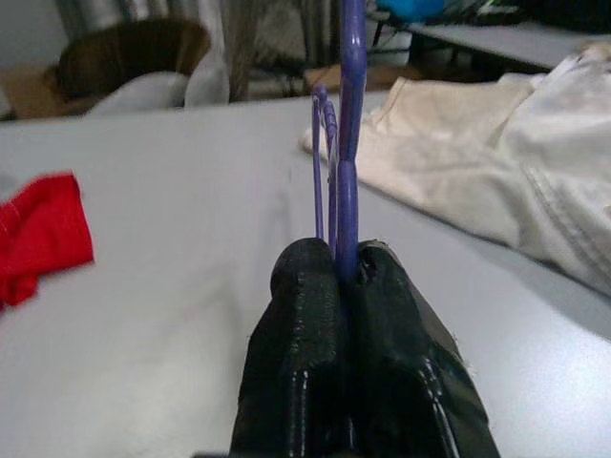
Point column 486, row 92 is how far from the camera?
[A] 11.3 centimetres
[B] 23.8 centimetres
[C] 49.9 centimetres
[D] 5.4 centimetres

C

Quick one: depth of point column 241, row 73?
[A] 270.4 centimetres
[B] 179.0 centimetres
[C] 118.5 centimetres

C

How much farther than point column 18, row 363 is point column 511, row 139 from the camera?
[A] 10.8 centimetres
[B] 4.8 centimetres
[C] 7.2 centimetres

A

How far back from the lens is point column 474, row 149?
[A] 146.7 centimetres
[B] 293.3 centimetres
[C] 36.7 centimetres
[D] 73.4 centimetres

C

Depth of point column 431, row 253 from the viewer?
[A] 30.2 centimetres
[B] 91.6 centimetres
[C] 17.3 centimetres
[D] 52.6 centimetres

A

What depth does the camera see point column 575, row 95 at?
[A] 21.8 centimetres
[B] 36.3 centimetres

B

